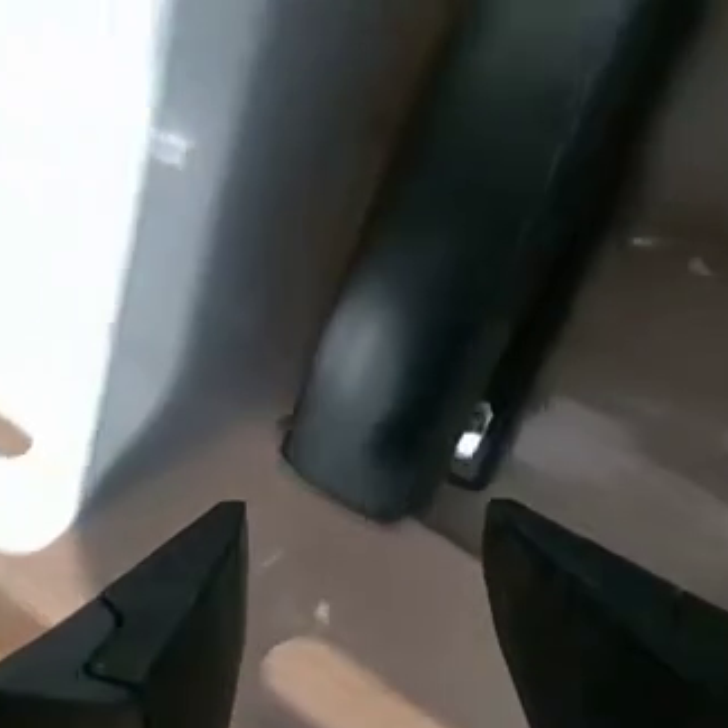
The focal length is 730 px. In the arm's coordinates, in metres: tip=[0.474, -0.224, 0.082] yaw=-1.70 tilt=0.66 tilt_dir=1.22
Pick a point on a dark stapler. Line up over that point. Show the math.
Dark stapler: pixel (451, 337)
Going straight down, the gripper lands at: (547, 427)
Offset right in the image ≈ -0.002 m
Offset up in the image ≈ 0.026 m
Image right, in the arm's axes = (cos(yaw), sin(yaw)) = (cos(-1.70), sin(-1.70)) = (-0.129, -0.992)
Image up, in the arm's axes = (-sin(yaw), cos(yaw)) = (0.992, -0.129)
Move = offset right · image right + offset up · image up = -0.002 · (-0.129, -0.992) + 0.026 · (0.992, -0.129) = (0.026, -0.001) m
New position = tip + move = (0.474, -0.224) + (0.026, -0.001) = (0.500, -0.225) m
Length of the move = √(0.026² + (-0.001)²) = 0.026 m
Lined up before moving (within 0.02 m)? 0.026 ≥ 0.02, so no
